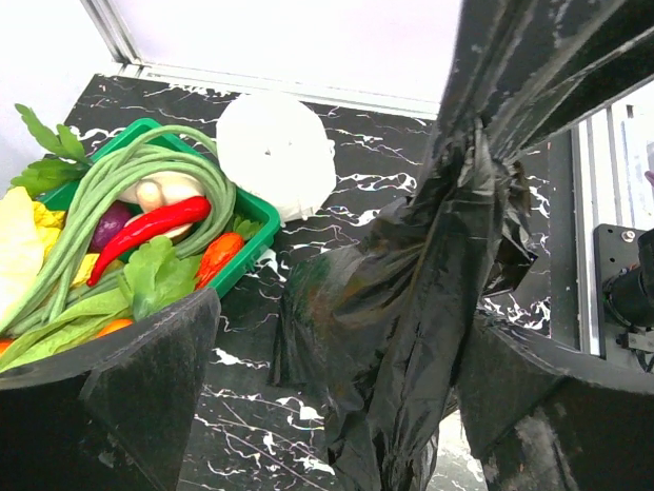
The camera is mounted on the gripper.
Query: the depth at the point at (601, 280)? Reply in plain English.
Result: 18.8 in, roughly.
Query: What is the depth value of the point at (403, 125)? Reply in plain English.
Result: That's 23.4 in.
Query: I'm trying to figure out if the point at (595, 62) or the point at (109, 298) is closer to the camera. Which? Reply in plain English.
Result: The point at (595, 62) is closest.
Query: If I'm looking through this camera, how far away is the point at (297, 213)? Reply in plain English.
Result: It's about 20.0 in away.
Query: Is the separation between the point at (156, 205) and the camera under 30 in? Write 1 for yes and 0 for no.
Result: 1
Query: From where this photo was taken, how far away is the point at (621, 333)? Reply in plain English.
Result: I'd say 17.8 in.
